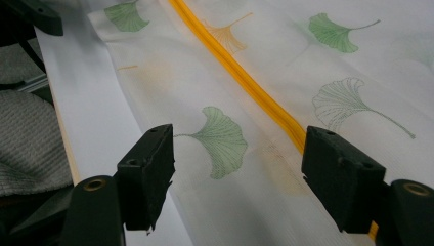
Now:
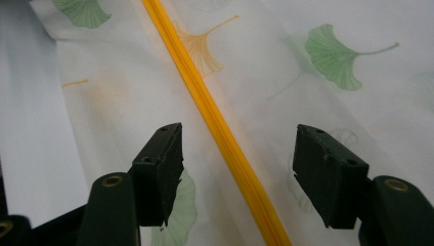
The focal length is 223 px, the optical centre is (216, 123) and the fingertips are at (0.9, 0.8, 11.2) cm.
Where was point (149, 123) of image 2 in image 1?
[193, 91]
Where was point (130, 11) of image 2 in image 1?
[165, 17]
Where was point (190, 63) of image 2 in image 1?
[220, 46]
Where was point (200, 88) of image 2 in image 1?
[230, 62]
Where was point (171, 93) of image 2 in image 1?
[207, 69]
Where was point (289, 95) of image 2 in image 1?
[302, 60]
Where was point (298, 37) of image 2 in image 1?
[301, 23]
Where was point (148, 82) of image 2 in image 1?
[187, 63]
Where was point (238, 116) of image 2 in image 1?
[265, 77]
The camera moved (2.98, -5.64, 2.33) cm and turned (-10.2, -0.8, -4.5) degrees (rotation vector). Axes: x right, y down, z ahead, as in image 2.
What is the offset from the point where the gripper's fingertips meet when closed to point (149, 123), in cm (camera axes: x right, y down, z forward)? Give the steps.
Match in image 1: (193, 91)
Lens distortion: small
Without the rotation = (193, 91) rotated by (10.2, 0.8, 4.5) degrees = (200, 47)
Parallax in y = 47 - 123 = -76 px
Pixels from centre = 47 - 123 = -76 px
Depth = (focal length * move down - pixels from centre * move ahead) / parallax = (223 * (-5.64) - (-76) * 2.33) / (-76) = (-1257.72 - (-177.08)) / (-76) = -1080.64 / (-76) = 14.2 cm
Right of the camera = (x - centre x) * depth / focal length = (149 - 216) * 14.2 / 223 = -4.3 cm
Down from the camera = (y - centre y) * depth / focal length = (123 - 123) * 14.2 / 223 = 0.0 cm
From the fingertips = (right, down, depth) - fingertips = (-4.3, 0.0, 14.2) - (0.9, 0.8, 11.2) = (-5.2, -0.8, 3.0) cm
If I closed now, would that point be between the fingertips? no
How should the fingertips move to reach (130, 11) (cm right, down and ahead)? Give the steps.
Match in image 1: (165, 17)
Lens distortion: small
Without the rotation = (165, 17) rotated by (10.2, 0.8, 4.5) degrees = (174, -40)
Parallax in y = -40 - 11 = -51 px
Pixels from centre = -40 - 123 = -163 px
Depth = (focal length * move down - pixels from centre * move ahead) / parallax = (223 * (-5.64) - (-163) * 2.33) / (-51) = (-1257.72 - (-379.79)) / (-51) = -877.93 / (-51) = 17.2 cm
Right of the camera = (x - centre x) * depth / focal length = (130 - 216) * 17.2 / 223 = -6.6 cm
Down from the camera = (y - centre y) * depth / focal length = (11 - 123) * 17.2 / 223 = -8.6 cm
From the fingertips = (right, down, depth) - fingertips = (-6.6, -8.6, 17.2) - (0.9, 0.8, 11.2) = (-7.5, -9.4, 6.0) cm
If I closed now, would that point be between the fingertips? no
